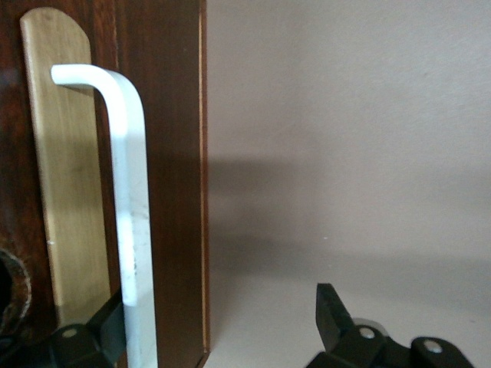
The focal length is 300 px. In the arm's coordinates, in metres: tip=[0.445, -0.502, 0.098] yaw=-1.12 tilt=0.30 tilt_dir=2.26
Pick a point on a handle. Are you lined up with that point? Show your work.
Handle: at (120, 93)
Going straight down, the gripper lands at: (271, 236)
Gap right in the image ≈ -0.023 m
Gap up in the image ≈ 0.104 m
Image right, in the arm's axes = (cos(yaw), sin(yaw)) = (cos(-1.12), sin(-1.12)) = (0.436, -0.900)
Image up, in the arm's axes = (-sin(yaw), cos(yaw)) = (0.900, 0.436)
Move = gap right × image right + gap up × image up = -0.023 × (0.436, -0.900) + 0.104 × (0.900, 0.436) = (0.084, 0.066) m
Target = tip + move = (0.445, -0.502) + (0.084, 0.066) = (0.529, -0.436) m
Length of the move = √(0.084² + 0.066²) = 0.107 m
Lined up (within 0.02 m)? 0.107 ≥ 0.02, so no
